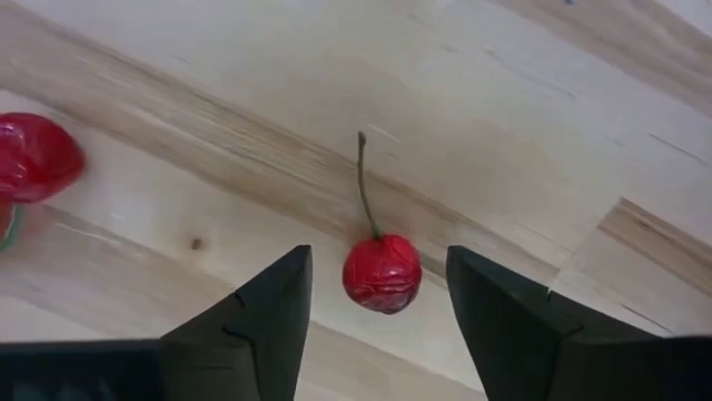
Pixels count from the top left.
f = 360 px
Straight-line range from the fingertips to the red cherry seen at (382, 277): 9 mm.
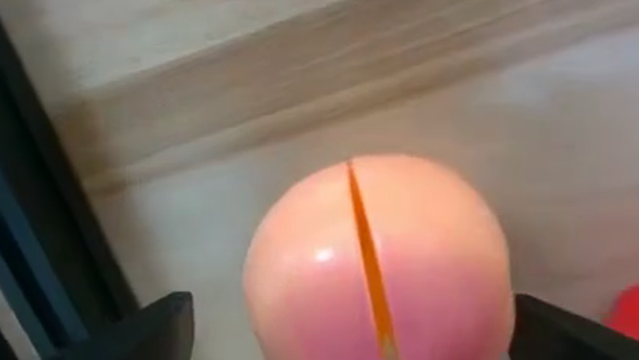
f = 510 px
Straight-line range from the fingertips to the pale peach seen at (377, 287): 26 mm.
